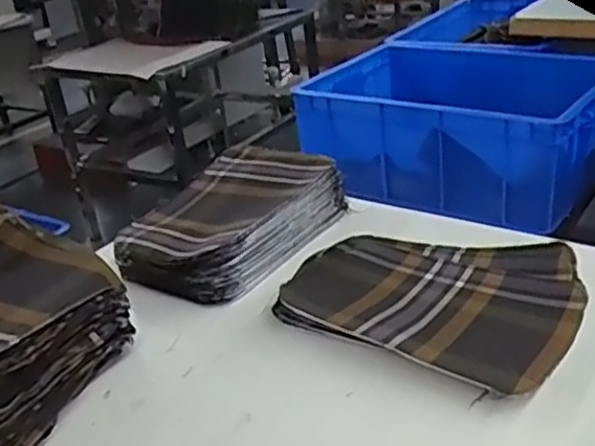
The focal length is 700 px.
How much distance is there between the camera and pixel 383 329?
487 millimetres

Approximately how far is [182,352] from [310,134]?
34.80 inches

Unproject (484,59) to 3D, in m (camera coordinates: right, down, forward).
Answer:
(0.400, -0.351, 1.503)

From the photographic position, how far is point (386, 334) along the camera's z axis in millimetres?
478

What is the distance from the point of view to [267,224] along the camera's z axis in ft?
1.94

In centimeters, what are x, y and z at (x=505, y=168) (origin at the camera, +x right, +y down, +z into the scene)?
(33.5, -8.9, 113.0)

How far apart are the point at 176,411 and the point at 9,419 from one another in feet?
0.33

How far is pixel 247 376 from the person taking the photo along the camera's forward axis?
49.0 cm

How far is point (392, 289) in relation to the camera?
0.55 meters

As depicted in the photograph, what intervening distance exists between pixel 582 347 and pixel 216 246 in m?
0.28

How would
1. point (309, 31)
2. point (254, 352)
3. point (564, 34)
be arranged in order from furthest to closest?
point (309, 31), point (564, 34), point (254, 352)

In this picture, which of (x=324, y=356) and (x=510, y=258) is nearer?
(x=324, y=356)

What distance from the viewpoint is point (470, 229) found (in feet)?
2.14

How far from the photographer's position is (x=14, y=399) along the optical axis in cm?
41.5

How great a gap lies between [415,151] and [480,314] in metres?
0.75

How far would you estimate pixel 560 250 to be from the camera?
528mm

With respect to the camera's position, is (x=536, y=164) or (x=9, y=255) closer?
(x=9, y=255)

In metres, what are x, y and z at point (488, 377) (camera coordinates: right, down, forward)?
(0.121, 0.098, 0.445)

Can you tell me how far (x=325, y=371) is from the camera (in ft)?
1.59

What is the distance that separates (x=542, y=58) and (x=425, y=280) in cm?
105.1

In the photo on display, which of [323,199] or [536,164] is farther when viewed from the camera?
[536,164]

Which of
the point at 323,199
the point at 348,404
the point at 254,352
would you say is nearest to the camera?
the point at 348,404

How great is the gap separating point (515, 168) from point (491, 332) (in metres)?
0.69
